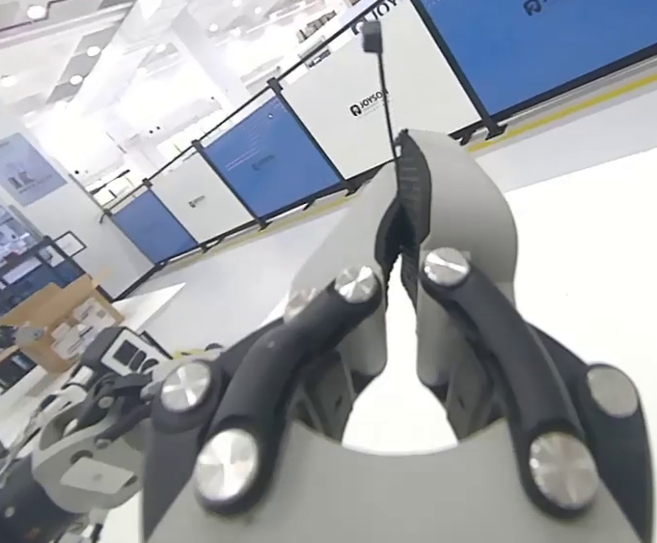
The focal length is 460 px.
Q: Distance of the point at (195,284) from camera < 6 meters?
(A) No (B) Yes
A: B
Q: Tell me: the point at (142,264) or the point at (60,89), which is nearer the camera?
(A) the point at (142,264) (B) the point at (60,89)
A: A
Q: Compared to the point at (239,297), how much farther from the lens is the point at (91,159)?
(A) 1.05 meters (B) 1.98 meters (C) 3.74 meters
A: C
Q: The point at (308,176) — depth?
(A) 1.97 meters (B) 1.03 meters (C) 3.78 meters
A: C
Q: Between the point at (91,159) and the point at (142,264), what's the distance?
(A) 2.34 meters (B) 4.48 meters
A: A
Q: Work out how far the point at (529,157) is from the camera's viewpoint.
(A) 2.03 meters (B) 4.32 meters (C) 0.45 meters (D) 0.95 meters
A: A
